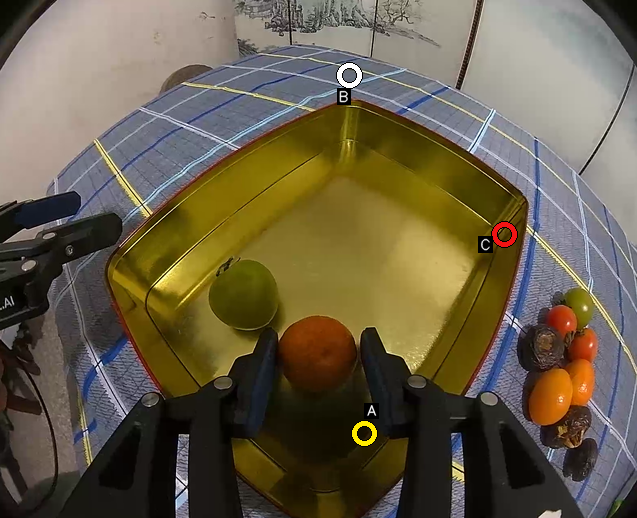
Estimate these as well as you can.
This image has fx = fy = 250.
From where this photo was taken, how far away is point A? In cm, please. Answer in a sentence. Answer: Looking through the camera, point A is about 10.9 centimeters away.
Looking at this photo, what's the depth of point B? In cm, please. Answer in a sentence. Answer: The depth at point B is 35.3 centimeters.
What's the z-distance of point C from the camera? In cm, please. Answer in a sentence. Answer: The camera is separated from point C by 15.9 centimeters.
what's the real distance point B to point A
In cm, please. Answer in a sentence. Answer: From point B to point A it is 48.2 centimeters.
